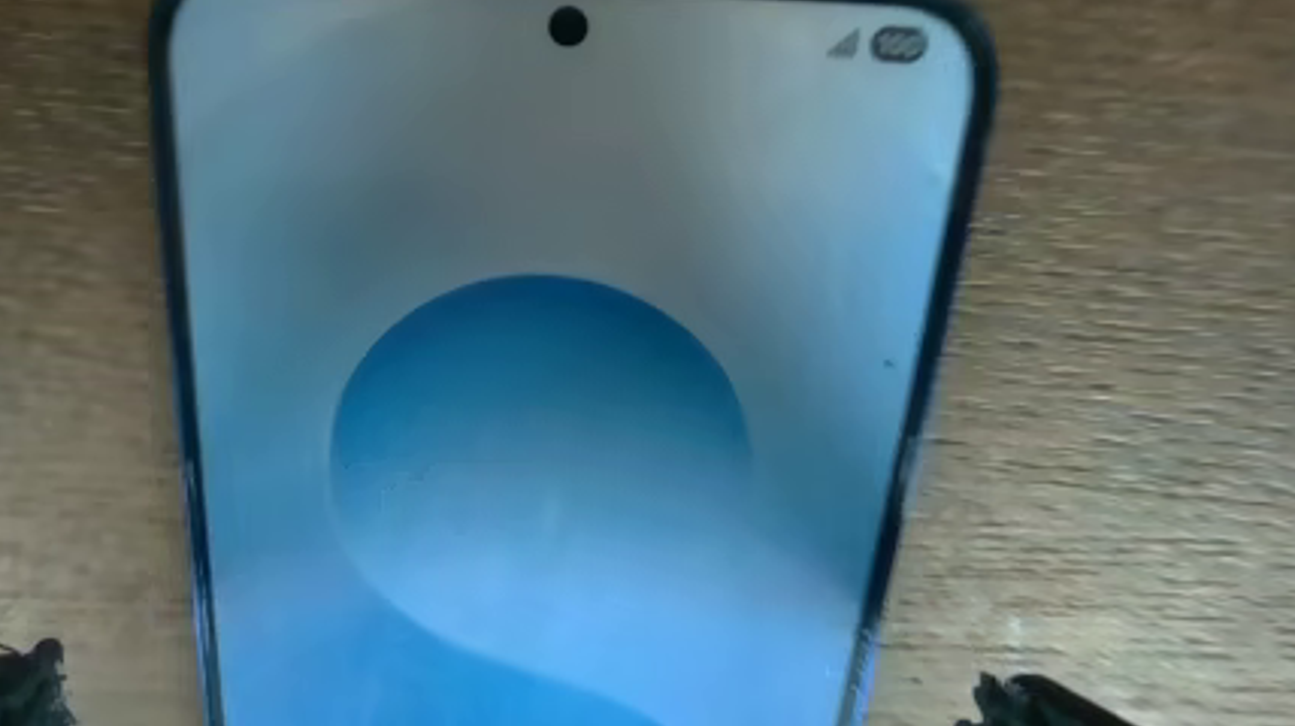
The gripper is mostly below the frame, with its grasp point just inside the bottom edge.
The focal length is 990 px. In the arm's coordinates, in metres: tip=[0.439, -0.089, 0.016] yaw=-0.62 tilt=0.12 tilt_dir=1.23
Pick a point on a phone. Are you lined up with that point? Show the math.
Phone: pixel (567, 192)
Spot straight below the gripper: (532, 624)
Offset right in the image ≈ 0.003 m
Offset up in the image ≈ 0.048 m
Image right, in the arm's axes = (cos(yaw), sin(yaw)) = (cos(-0.62), sin(-0.62)) = (0.814, -0.581)
Image up, in the arm's axes = (-sin(yaw), cos(yaw)) = (0.581, 0.814)
Move = offset right × image right + offset up × image up = 0.003 × (0.814, -0.581) + 0.048 × (0.581, 0.814) = (0.030, 0.037) m
New position = tip + move = (0.439, -0.089) + (0.030, 0.037) = (0.469, -0.052) m
Distance to move = √(0.030² + 0.037²) = 0.048 m
Lined up (within 0.02 m)? 0.048 ≥ 0.02, so no
